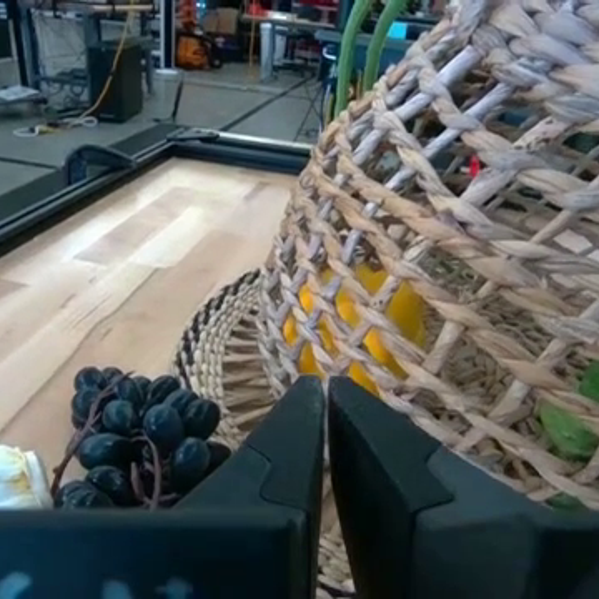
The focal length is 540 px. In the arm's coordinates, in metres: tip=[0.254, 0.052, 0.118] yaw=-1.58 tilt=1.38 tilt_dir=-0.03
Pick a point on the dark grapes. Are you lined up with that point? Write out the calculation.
Dark grapes: pixel (127, 428)
Where the gripper would land if lowered straight down: below the image
Offset right in the image ~ -0.055 m
Offset up in the image ~ 0.048 m
Image right, in the arm's axes = (cos(yaw), sin(yaw)) = (cos(-1.58), sin(-1.58)) = (-0.009, -1.000)
Image up, in the arm's axes = (-sin(yaw), cos(yaw)) = (1.000, -0.009)
Move = offset right * image right + offset up * image up = -0.055 * (-0.009, -1.000) + 0.048 * (1.000, -0.009) = (0.048, 0.055) m
Target = tip + move = (0.254, 0.052) + (0.048, 0.055) = (0.302, 0.107) m
Length of the move = sqrt(0.048**2 + 0.055**2) = 0.073 m
Lined up (within 0.02 m)? 0.073 >= 0.02, so no
